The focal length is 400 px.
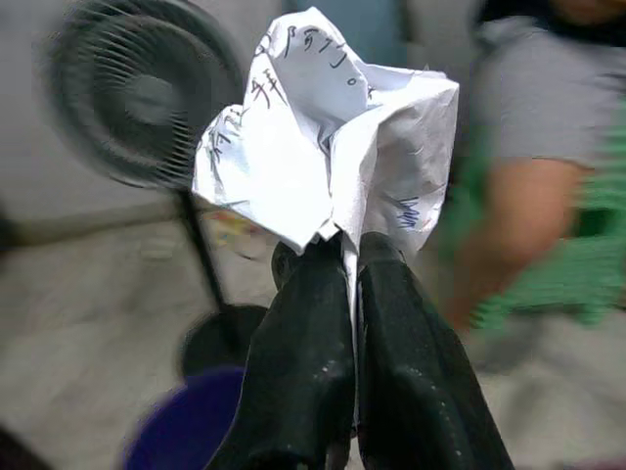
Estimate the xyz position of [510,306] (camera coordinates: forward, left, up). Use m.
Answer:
(0.933, -0.463, -0.172)

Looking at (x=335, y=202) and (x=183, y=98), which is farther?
(x=183, y=98)

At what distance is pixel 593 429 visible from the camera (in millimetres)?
813

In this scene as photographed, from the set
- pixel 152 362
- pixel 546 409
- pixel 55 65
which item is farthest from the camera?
pixel 152 362

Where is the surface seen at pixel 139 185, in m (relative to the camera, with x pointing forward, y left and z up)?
(0.598, 0.260, 0.072)

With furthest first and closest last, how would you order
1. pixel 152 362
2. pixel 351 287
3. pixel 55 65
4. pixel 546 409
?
pixel 152 362
pixel 546 409
pixel 55 65
pixel 351 287

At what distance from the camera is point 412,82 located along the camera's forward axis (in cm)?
10.2

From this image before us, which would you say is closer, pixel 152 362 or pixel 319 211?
pixel 319 211

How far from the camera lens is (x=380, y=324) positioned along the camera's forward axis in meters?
0.062

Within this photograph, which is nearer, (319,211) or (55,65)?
(319,211)

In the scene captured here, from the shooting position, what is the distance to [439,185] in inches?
4.71

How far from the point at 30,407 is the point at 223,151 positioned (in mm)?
1183

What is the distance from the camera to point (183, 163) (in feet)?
1.977

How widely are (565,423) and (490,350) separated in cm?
19.6

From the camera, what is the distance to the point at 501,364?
0.919 m

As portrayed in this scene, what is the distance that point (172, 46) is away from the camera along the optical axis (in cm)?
53.2

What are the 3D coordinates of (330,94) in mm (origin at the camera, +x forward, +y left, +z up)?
(102, -4, 36)

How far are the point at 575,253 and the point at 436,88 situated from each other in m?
0.935

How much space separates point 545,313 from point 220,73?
95.1 centimetres

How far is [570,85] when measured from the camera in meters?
0.617

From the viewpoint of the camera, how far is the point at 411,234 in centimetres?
12.7

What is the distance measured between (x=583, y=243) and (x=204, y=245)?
2.619ft

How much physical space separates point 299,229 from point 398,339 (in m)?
0.027
